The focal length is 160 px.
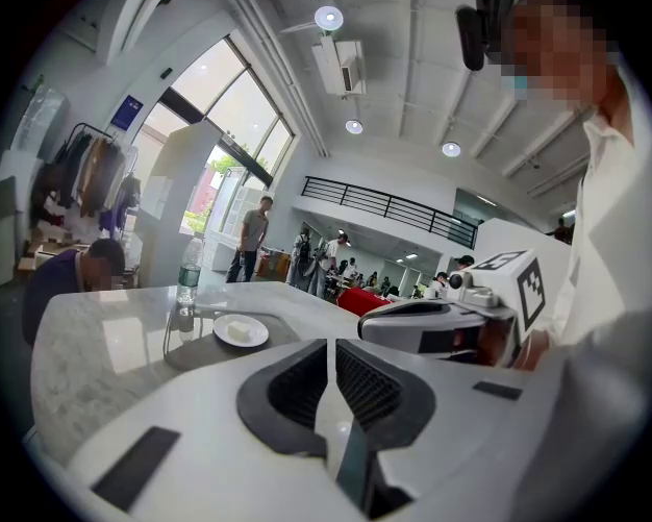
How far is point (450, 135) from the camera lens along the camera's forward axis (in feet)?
11.56

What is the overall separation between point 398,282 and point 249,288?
6640mm

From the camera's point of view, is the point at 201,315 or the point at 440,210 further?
the point at 440,210

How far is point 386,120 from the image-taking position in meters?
3.89

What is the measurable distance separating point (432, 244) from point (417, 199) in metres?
1.54

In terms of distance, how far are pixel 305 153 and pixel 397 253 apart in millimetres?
5086

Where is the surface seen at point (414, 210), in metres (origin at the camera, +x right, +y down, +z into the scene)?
(2.796, -1.594, 4.460)

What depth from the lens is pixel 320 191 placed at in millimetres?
5231

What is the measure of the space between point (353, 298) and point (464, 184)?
5.81 metres

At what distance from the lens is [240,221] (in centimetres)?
310.4

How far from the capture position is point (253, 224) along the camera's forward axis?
7.150ft

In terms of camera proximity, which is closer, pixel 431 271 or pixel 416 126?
pixel 416 126

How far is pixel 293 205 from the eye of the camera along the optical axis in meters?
5.23

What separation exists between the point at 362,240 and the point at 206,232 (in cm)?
520.0

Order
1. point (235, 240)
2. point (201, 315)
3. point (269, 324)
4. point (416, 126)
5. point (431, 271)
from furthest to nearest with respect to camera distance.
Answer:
point (431, 271) > point (416, 126) > point (235, 240) > point (269, 324) > point (201, 315)

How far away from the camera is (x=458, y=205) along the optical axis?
14.117ft

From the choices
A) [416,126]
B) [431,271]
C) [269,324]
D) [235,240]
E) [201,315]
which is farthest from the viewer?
[431,271]

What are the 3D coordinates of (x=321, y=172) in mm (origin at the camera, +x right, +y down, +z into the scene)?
(-183, -3266, 5310)

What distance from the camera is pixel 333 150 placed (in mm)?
5233

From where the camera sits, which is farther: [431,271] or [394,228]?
[431,271]

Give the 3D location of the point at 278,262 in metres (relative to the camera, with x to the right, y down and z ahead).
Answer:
(-1.421, 0.033, 4.594)

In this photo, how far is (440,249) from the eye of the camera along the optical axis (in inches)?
160.45

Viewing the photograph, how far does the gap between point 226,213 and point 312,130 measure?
147.80 inches
